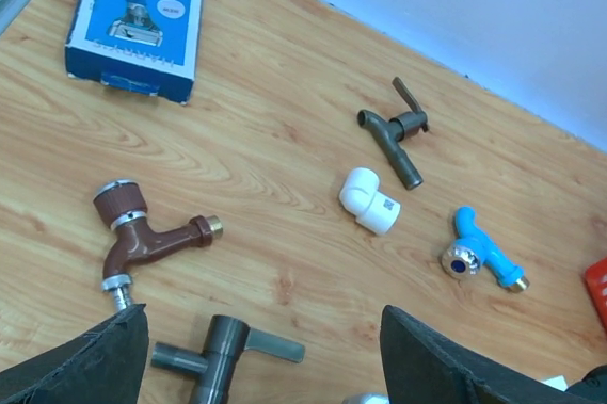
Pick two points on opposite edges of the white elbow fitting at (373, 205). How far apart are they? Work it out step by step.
Real span: about 6.6 cm
Endpoints: (347, 176), (391, 226)
Span in the image = sqrt((391 - 347)^2 + (226 - 176)^2) = 67 px
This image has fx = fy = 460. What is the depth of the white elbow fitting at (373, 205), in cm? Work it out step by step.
Distance = focal length * real span / span in the image = 460 * 6.6 / 67 = 45.3 cm
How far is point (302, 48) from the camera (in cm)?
55.9
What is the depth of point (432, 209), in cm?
52.4
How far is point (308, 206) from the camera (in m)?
0.464
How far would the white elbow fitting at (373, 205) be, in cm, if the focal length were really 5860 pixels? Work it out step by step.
Distance = focal length * real span / span in the image = 5860 * 6.6 / 67 = 577.3 cm
